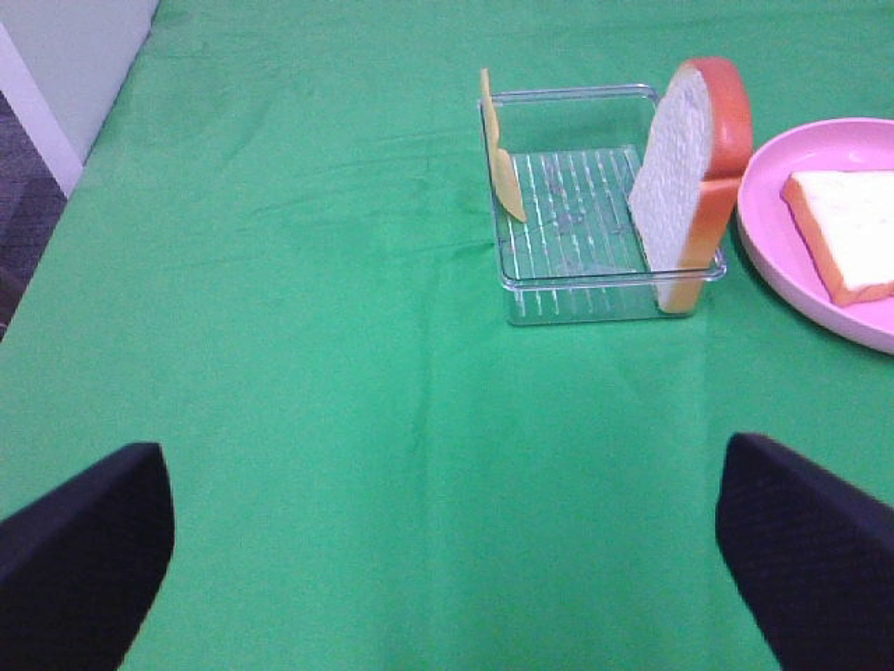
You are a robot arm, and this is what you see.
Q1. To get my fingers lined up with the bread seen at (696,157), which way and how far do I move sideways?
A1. right by 14 centimetres

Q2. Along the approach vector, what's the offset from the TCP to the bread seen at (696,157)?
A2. 27 centimetres

